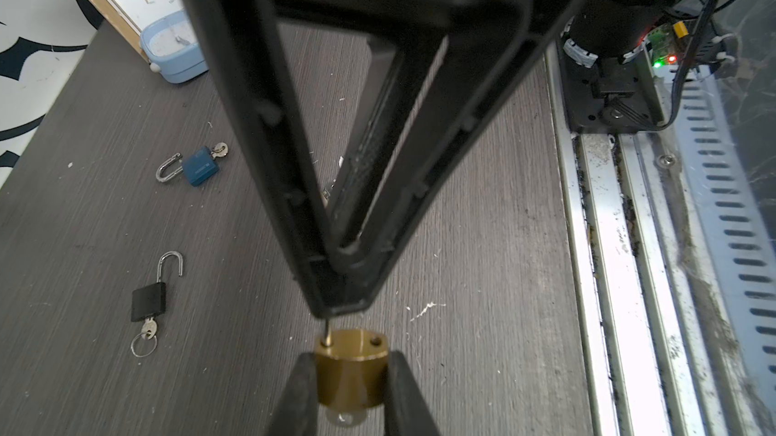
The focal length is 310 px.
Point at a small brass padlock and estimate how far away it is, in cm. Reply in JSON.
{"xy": [350, 374], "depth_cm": 8.5}
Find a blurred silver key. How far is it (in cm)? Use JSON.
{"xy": [345, 418], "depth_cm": 9.0}
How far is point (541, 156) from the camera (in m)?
0.29
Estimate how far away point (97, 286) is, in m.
0.34
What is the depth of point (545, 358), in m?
0.23
